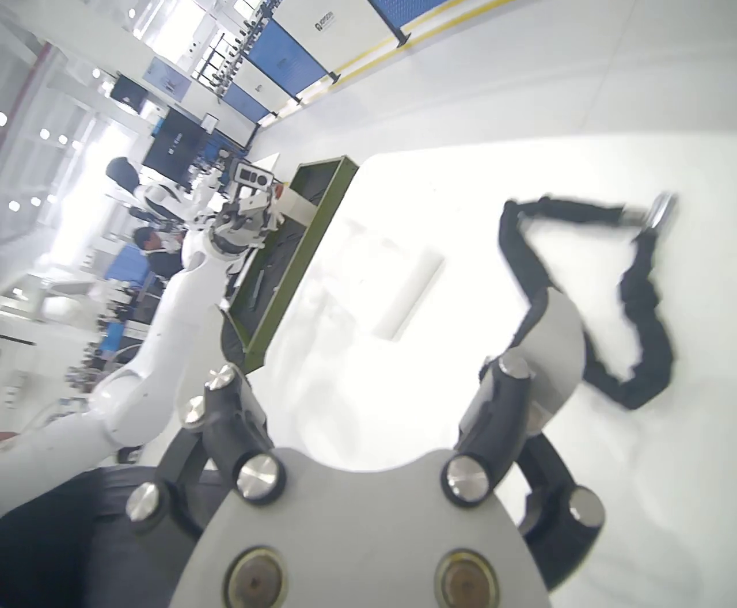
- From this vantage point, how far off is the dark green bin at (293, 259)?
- Depth: 79.0 cm.
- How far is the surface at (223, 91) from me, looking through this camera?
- Approximately 471.9 cm.
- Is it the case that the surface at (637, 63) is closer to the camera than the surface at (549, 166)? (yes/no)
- no
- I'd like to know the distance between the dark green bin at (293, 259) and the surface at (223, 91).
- It's about 577.6 cm.
